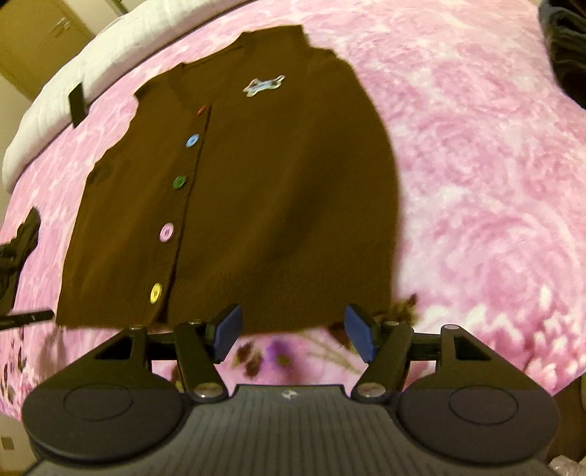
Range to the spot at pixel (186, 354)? ~75 mm
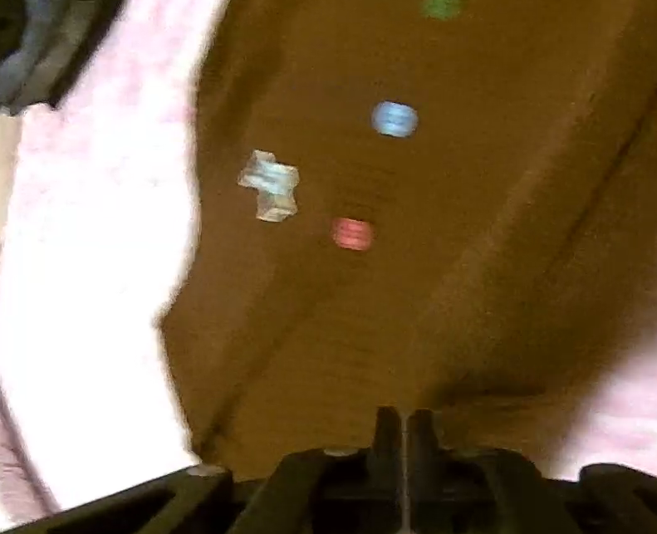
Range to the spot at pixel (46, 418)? ~778 mm
